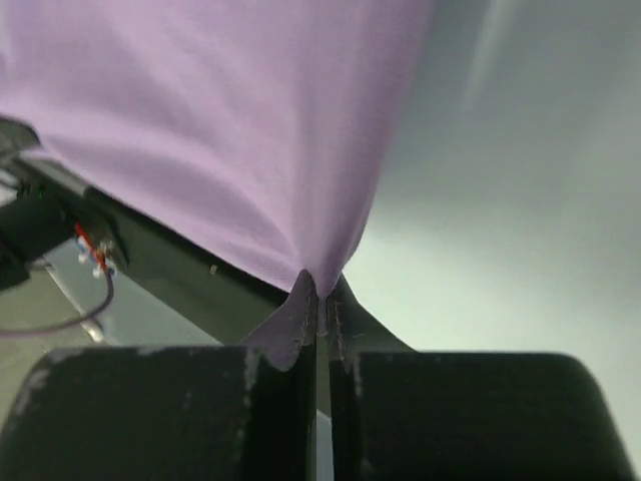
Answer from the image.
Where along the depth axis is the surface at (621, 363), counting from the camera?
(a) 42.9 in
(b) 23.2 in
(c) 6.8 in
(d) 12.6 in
c
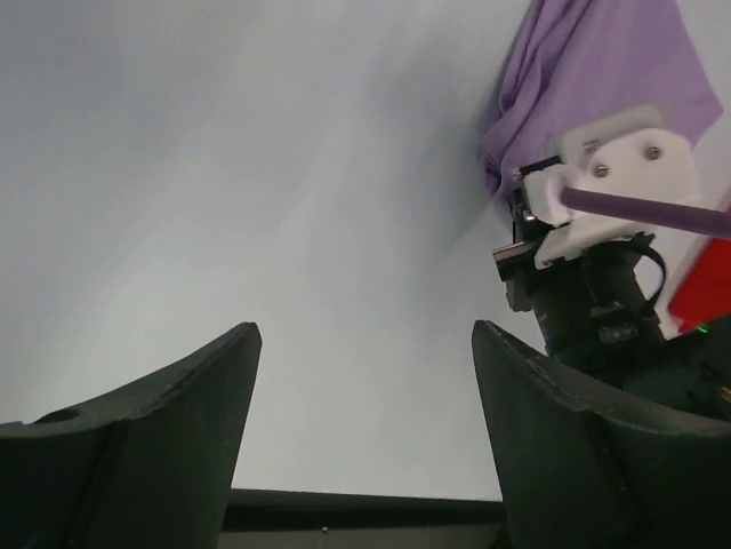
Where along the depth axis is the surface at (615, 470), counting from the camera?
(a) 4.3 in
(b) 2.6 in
b
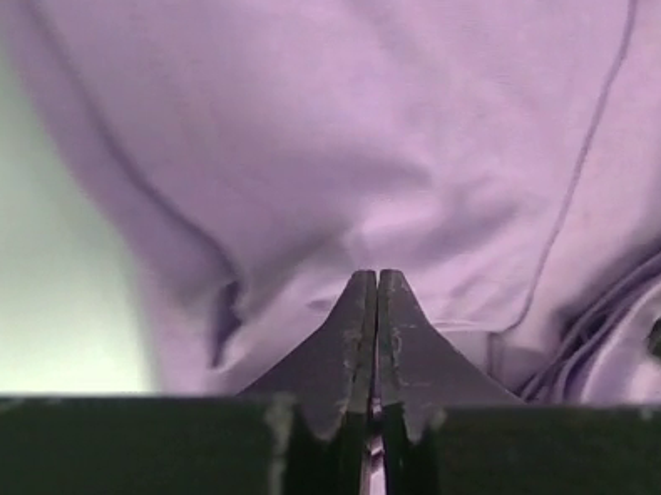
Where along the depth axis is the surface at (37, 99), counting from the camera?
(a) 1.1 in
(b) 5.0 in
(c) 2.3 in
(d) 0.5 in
b
